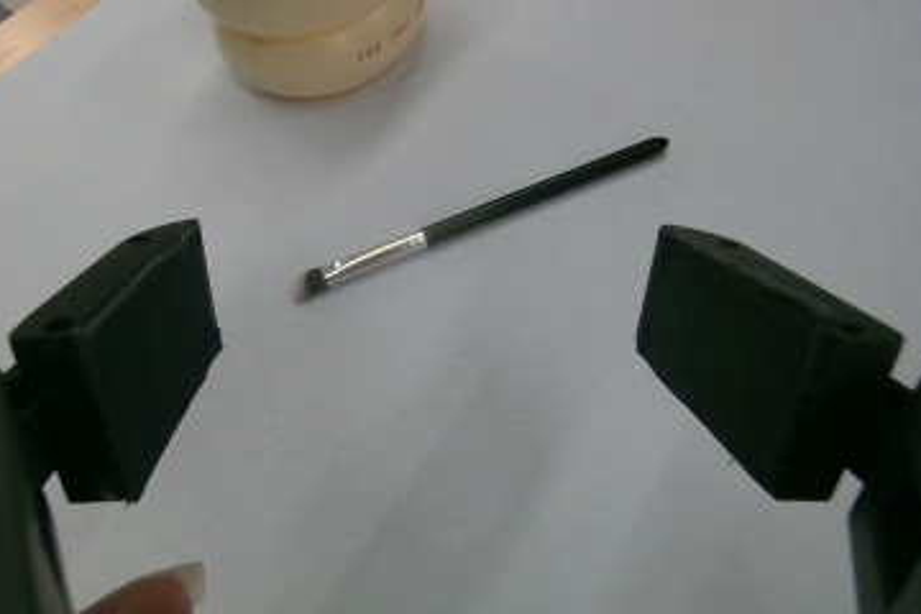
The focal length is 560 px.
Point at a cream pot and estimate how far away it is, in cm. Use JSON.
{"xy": [310, 44], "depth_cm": 23.4}
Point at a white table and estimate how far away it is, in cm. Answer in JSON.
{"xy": [495, 423], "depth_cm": 17.6}
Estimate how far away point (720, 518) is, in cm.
15.3
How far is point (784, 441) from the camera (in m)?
0.074
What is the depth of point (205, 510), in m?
0.178
